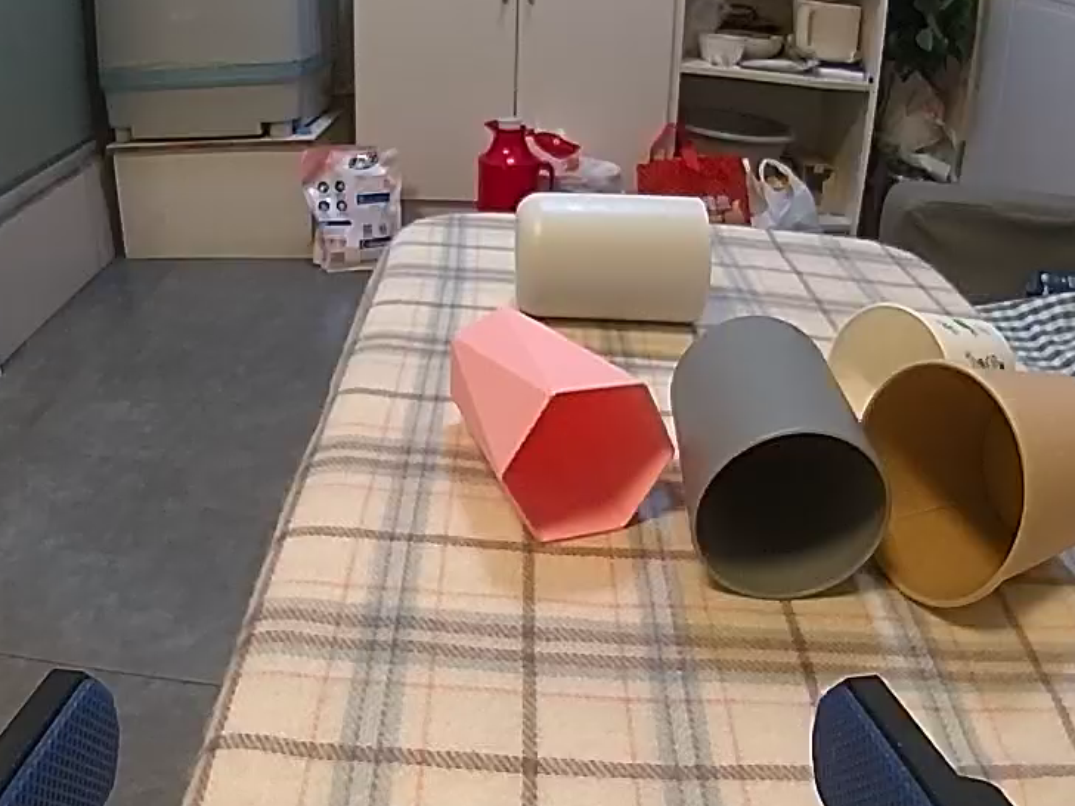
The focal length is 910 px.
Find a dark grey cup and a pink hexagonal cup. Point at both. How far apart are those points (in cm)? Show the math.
Dark grey cup: pixel (787, 495), depth ~ 34.1 cm
Pink hexagonal cup: pixel (573, 436), depth ~ 31.7 cm
Difference across the image ~ 9.2 cm
Depth difference = 34.1 - 31.7 = 2.4 cm
Total distance = sqrt(difference across the image**2 + depth difference**2) = sqrt(9.2**2 + 2.4**2) = 9.5 cm
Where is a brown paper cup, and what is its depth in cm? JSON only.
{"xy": [984, 481], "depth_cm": 35.0}
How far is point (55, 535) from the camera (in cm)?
113.4
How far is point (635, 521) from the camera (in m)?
0.347
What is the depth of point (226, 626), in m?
1.002
